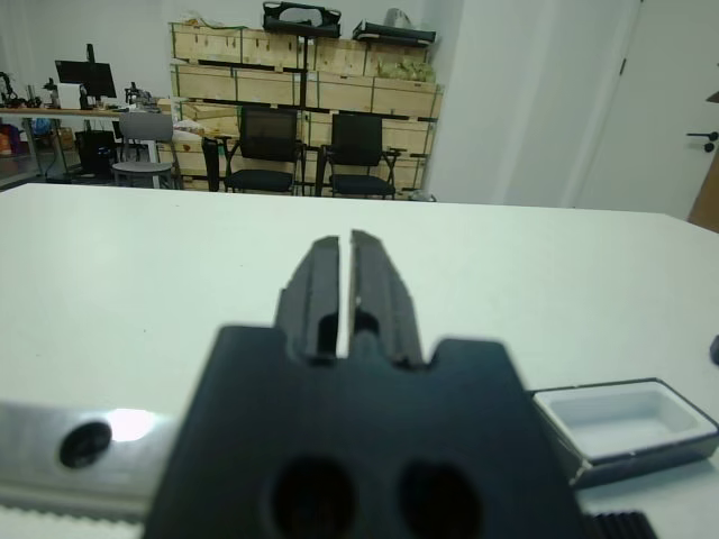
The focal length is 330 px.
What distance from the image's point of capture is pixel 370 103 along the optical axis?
107.98 inches

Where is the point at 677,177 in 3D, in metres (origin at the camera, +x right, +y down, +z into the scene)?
(2.278, -0.629, 2.169)

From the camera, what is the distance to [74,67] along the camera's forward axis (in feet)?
8.66

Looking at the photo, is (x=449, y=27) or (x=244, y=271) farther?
(x=449, y=27)

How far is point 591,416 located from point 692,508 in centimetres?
6.2

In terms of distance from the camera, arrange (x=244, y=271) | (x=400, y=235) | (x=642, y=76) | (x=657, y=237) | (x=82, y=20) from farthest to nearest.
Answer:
(x=82, y=20), (x=642, y=76), (x=657, y=237), (x=400, y=235), (x=244, y=271)

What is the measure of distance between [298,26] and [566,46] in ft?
6.63

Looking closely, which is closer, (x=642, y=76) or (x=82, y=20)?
(x=642, y=76)

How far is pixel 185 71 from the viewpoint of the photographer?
2.60 metres

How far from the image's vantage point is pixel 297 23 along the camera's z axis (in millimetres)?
2479

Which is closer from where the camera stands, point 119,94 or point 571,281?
point 571,281

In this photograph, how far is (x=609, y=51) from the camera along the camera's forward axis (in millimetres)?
2451

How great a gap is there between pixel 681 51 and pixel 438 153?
1.67 meters

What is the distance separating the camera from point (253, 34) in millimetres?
2550

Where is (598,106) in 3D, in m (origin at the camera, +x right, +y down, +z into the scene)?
(2.052, -1.313, 2.597)

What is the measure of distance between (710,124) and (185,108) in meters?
3.62

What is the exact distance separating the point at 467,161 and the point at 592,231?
242.3cm

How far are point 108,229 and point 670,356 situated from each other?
2.035 feet

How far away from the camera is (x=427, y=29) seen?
283.0cm

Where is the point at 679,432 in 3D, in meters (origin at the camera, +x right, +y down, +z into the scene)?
(0.192, 0.091, 0.179)

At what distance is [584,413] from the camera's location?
0.662 ft

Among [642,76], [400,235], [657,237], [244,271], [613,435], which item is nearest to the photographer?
[613,435]

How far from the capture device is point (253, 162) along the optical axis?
2654 mm
